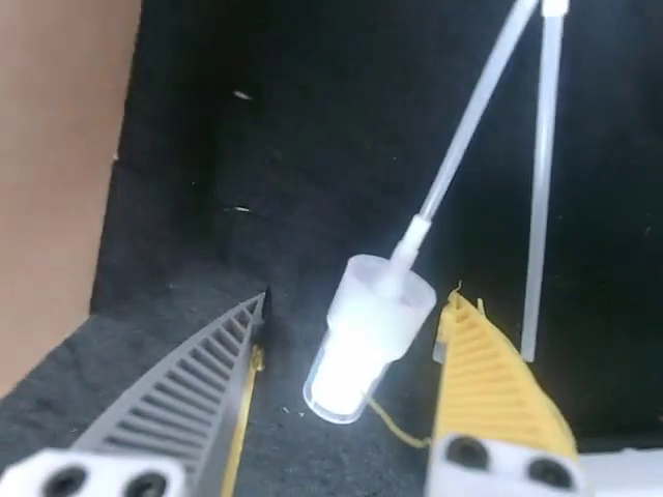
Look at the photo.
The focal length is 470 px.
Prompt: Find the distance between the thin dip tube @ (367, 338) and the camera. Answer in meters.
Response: 0.115 meters

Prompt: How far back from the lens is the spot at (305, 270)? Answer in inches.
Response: 5.4 inches

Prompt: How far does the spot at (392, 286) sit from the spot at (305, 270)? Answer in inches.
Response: 1.3 inches

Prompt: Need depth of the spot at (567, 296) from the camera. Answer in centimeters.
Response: 12.9 centimeters

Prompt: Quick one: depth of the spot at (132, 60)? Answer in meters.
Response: 0.128 meters

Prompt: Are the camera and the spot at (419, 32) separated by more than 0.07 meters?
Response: yes

